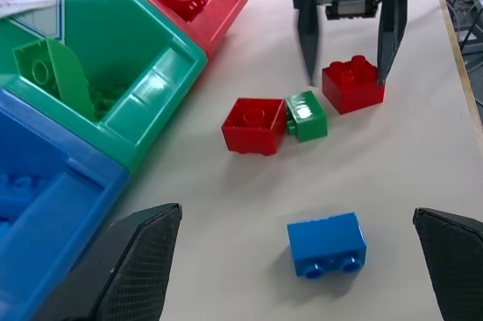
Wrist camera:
grip width for the red block seen at (349, 83) ... 3.7 centimetres
depth reading for the green block seen at (306, 124) ... 21.1 centimetres
